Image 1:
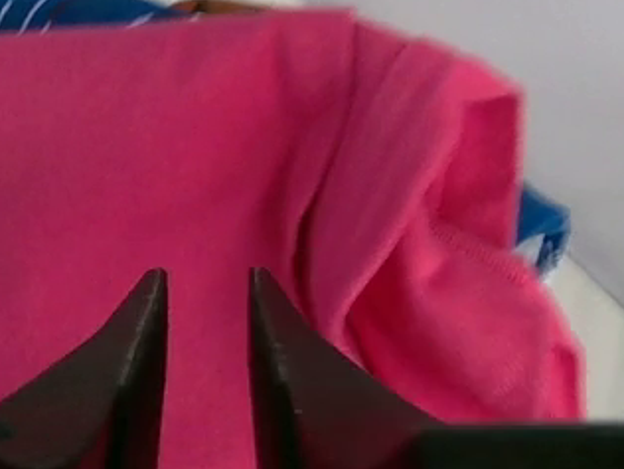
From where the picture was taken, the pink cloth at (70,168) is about 23 centimeters away.
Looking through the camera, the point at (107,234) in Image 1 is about 23 centimeters away.
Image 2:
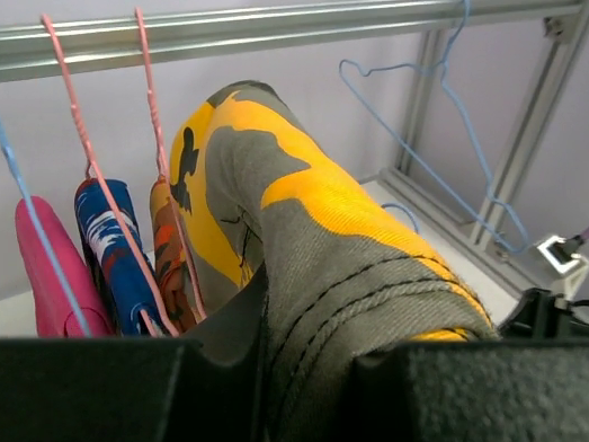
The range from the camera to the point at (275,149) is 12 centimeters.
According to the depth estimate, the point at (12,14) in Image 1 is 29 centimeters from the camera.
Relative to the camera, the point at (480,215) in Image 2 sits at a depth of 81 centimeters.
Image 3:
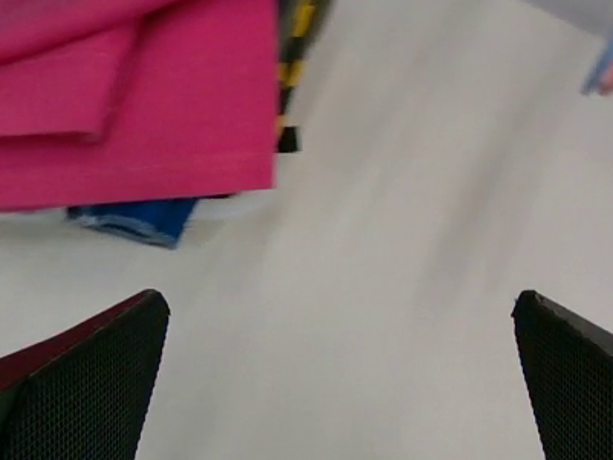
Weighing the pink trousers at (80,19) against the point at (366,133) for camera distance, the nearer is the pink trousers at (80,19).
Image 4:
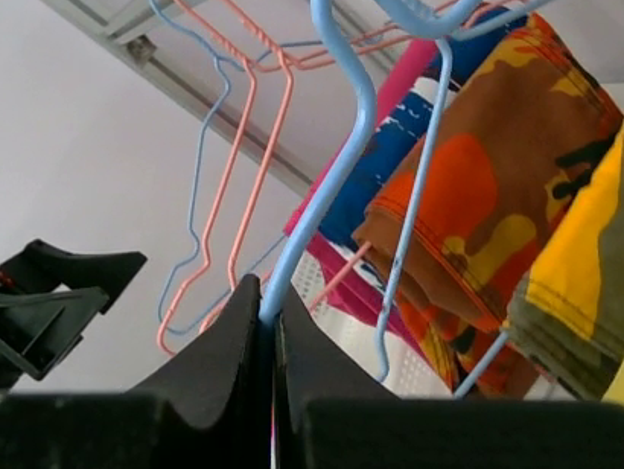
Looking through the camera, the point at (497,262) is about 43 centimeters away.
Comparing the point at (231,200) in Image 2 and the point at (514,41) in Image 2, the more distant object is the point at (514,41) in Image 2.
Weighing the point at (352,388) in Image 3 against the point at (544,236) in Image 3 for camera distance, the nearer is the point at (352,388) in Image 3.
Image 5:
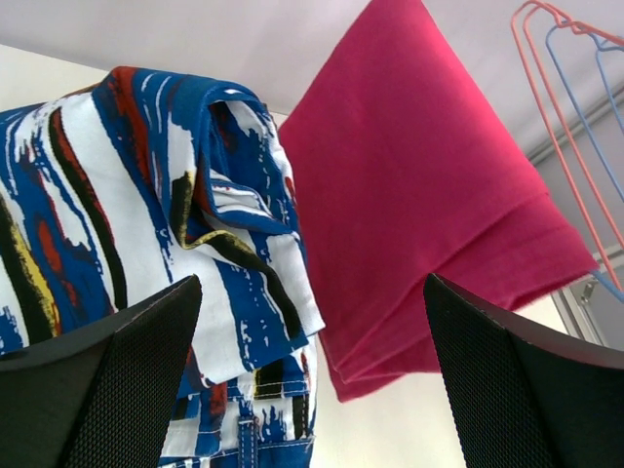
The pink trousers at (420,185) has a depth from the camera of 28 centimeters.
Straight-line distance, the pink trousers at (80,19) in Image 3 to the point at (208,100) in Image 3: 6 centimeters.
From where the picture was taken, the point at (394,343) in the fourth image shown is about 78 centimeters away.
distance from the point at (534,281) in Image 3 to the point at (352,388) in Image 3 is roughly 19 centimeters
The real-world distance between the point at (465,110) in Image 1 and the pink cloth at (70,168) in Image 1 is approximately 12 centimeters.
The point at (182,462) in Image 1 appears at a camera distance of 22 centimeters.
